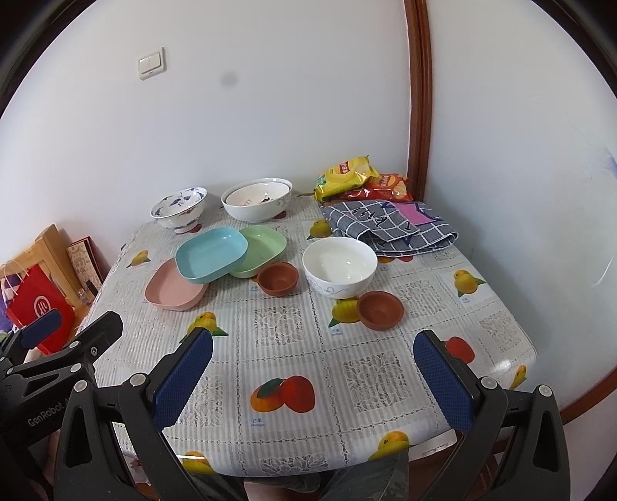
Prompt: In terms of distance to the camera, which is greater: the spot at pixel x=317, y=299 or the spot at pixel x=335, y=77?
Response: Given the spot at pixel x=317, y=299 and the spot at pixel x=335, y=77, the farther one from the lens is the spot at pixel x=335, y=77.

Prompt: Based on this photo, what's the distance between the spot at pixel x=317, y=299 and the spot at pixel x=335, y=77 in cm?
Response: In the real scene, the spot at pixel x=317, y=299 and the spot at pixel x=335, y=77 are separated by 62.7 centimetres, point to point.

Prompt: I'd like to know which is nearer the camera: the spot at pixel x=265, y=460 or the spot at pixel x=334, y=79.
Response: Of the spot at pixel x=265, y=460 and the spot at pixel x=334, y=79, the shallower in depth is the spot at pixel x=265, y=460.

